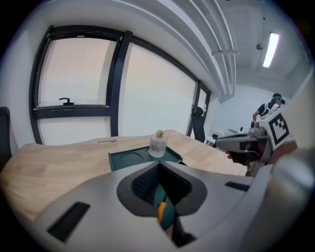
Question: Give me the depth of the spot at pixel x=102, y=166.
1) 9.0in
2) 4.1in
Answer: 1)

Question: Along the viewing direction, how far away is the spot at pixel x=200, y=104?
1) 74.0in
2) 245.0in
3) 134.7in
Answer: 1)

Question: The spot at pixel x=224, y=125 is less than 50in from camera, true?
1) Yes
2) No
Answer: 2)

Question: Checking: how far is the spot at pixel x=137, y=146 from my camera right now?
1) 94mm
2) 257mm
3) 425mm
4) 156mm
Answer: 3)

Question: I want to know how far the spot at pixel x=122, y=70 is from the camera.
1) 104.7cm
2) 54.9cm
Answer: 2)

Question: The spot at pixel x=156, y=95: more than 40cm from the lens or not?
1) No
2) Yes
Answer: 2)

